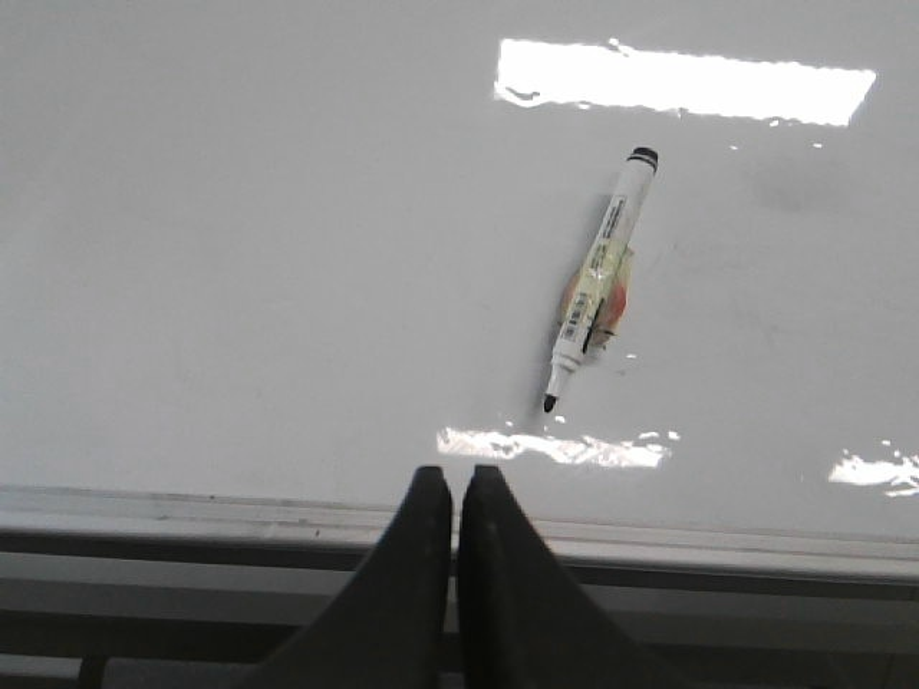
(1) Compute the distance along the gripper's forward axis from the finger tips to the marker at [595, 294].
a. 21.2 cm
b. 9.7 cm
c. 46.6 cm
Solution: a
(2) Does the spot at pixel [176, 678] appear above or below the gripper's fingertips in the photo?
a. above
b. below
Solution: b
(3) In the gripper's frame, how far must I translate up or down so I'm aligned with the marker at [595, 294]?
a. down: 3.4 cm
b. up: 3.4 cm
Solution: a
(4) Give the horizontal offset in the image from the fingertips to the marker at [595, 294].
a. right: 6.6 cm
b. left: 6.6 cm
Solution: a
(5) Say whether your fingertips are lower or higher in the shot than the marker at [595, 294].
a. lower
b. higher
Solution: a
